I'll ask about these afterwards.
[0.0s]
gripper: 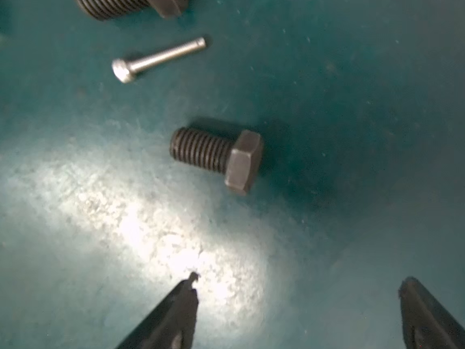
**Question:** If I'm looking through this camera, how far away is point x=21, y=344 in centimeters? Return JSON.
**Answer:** {"value_cm": 15.5}

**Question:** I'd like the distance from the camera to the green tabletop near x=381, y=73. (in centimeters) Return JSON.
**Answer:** {"value_cm": 10.7}

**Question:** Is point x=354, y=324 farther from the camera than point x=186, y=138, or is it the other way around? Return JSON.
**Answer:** {"value": "point x=354, y=324"}

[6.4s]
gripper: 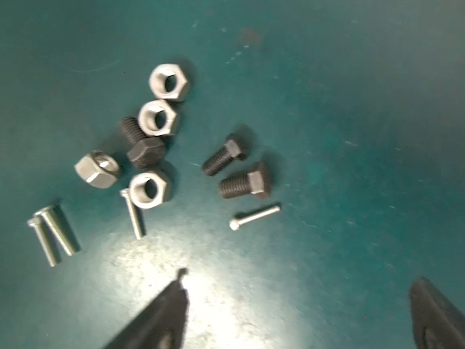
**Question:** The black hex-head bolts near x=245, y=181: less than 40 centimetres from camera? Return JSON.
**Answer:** {"value": true}

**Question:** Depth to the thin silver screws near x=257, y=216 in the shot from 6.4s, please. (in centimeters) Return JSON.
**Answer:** {"value_cm": 20.7}

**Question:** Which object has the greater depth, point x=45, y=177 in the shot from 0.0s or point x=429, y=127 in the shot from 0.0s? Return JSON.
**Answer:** {"value": "point x=45, y=177 in the shot from 0.0s"}

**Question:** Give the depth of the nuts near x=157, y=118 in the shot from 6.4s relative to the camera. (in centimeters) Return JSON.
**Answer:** {"value_cm": 22.5}

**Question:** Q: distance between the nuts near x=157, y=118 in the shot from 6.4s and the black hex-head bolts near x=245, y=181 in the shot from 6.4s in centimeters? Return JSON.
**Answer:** {"value_cm": 8.5}

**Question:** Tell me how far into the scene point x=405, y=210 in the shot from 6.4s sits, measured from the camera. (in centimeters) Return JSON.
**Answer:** {"value_cm": 18.3}

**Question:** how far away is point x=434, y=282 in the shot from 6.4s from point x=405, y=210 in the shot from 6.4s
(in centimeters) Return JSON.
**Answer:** {"value_cm": 5.2}

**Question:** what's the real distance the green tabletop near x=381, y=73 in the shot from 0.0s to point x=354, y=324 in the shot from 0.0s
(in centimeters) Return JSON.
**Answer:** {"value_cm": 11.8}

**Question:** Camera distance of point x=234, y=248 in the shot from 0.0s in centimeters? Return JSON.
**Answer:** {"value_cm": 13.5}

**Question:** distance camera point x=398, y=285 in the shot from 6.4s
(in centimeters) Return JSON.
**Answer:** {"value_cm": 18.5}

